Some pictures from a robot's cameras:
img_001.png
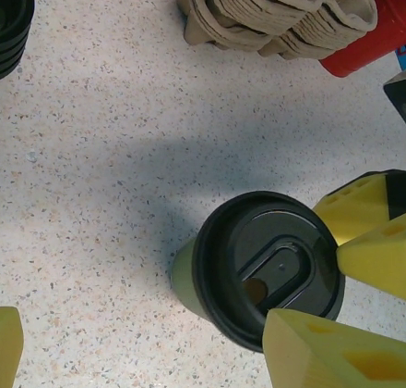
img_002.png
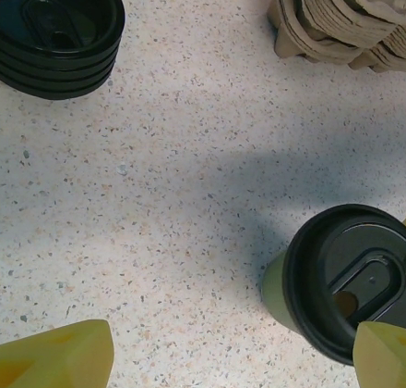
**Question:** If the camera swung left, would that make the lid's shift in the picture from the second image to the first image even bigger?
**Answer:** no

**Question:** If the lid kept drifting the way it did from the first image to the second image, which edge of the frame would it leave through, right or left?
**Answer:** right

